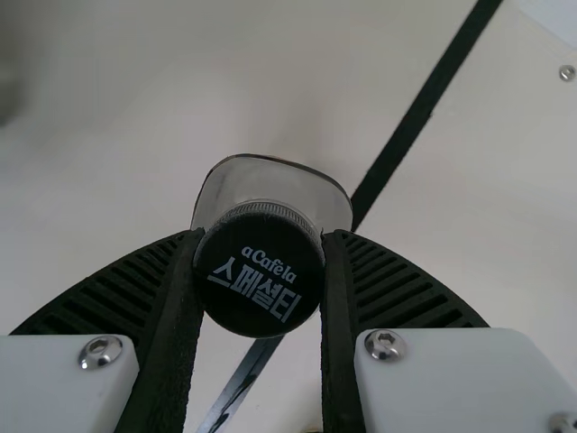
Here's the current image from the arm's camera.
<question>For this image, determine the depth of point column 411, row 81.
Options: 29.3 centimetres | 94.3 centimetres | 52.5 centimetres | 169.2 centimetres</question>
<answer>29.3 centimetres</answer>
<question>Between point column 41, row 76 and point column 411, row 81, how far is it?
Options: 19.0 centimetres | 30.1 centimetres</question>
<answer>30.1 centimetres</answer>
<question>In this picture, how far from the camera is point column 508, row 306?
Options: 29.7 centimetres | 11.3 centimetres | 48.1 centimetres | 18.3 centimetres</question>
<answer>29.7 centimetres</answer>
<question>How far would I have to move to get from point column 508, row 306 to point column 60, row 221 in a straight line?
Options: 62.9 centimetres | 37.6 centimetres | 22.4 centimetres | 105.4 centimetres</question>
<answer>37.6 centimetres</answer>
<question>I need to know: is point column 41, row 76 over 62 centimetres from the camera?
Options: No | Yes</question>
<answer>No</answer>
<question>For this image, determine the depth of point column 273, row 90.
Options: 45.9 centimetres | 11.3 centimetres | 18.1 centimetres | 28.8 centimetres</question>
<answer>28.8 centimetres</answer>
<question>Please verify whether the lens is less than 40 centimetres from point column 435, row 55.
Options: No | Yes</question>
<answer>Yes</answer>
